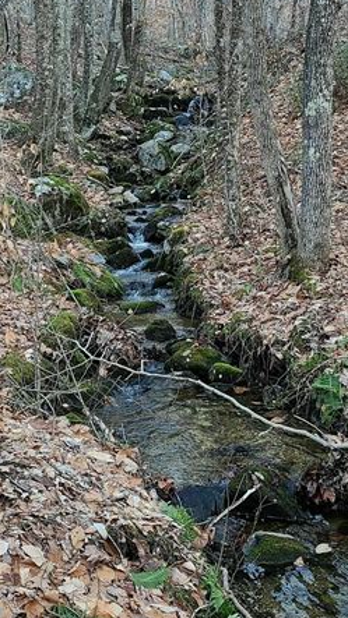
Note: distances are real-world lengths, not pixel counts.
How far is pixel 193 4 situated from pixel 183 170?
18.6m

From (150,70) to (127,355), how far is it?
19781mm

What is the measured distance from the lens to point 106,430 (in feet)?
20.4

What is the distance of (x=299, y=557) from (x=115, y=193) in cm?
967

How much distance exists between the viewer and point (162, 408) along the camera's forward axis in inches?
299

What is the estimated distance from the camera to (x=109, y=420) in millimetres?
7228

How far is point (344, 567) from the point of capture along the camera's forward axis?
5415mm

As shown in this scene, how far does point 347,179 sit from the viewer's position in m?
10.3

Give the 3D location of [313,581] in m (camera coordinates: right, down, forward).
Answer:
(1.02, 1.96, 5.28)

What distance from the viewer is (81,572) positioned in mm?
3964

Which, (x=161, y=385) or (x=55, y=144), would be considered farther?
(x=55, y=144)

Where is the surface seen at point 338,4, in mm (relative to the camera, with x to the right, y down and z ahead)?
(1909, -3506, 7364)

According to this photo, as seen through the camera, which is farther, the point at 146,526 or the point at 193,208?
the point at 193,208

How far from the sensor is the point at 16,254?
21.3 ft

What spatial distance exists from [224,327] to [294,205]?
5.93 feet

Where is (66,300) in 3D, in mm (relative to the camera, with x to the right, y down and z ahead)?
(-1425, -130, 8997)

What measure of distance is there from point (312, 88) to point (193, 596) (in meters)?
5.61

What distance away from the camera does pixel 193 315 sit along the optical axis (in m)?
9.48

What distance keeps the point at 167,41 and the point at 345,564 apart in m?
33.1

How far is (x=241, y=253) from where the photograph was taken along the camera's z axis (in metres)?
10.0

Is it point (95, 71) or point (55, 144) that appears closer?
point (55, 144)

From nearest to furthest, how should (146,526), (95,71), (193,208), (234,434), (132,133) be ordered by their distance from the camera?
1. (146,526)
2. (234,434)
3. (193,208)
4. (132,133)
5. (95,71)

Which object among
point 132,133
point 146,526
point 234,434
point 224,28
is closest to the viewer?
point 146,526
